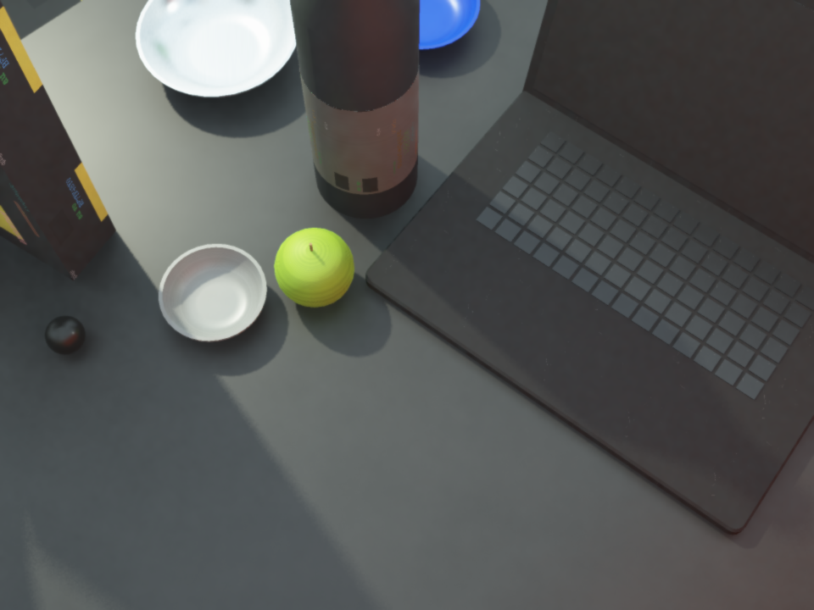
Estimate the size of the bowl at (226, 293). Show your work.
Actual size: about 8.5 cm
Edges: (158, 293), (265, 293)
Size in the image = 265 - 158 = 107 px
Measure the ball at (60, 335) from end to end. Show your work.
Actual size: about 3.0 cm
Edges: (45, 335), (85, 335)
Size in the image = 85 - 45 = 40 px
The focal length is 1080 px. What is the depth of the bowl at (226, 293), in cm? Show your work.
Depth = focal length * actual size / size in the image = 1080 * 8.5 / 107 = 85.8 cm
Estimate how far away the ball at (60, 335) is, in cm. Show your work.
Depth = focal length * actual size / size in the image = 1080 * 3.0 / 40 = 81.0 cm
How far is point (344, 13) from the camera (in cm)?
69.1
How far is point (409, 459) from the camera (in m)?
0.822
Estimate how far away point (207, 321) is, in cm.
86.7
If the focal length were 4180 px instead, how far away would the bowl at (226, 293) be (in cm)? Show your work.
Depth = focal length * actual size / size in the image = 4180 * 8.5 / 107 = 332.1 cm
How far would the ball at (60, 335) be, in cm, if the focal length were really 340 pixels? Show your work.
Depth = focal length * actual size / size in the image = 340 * 3.0 / 40 = 25.5 cm
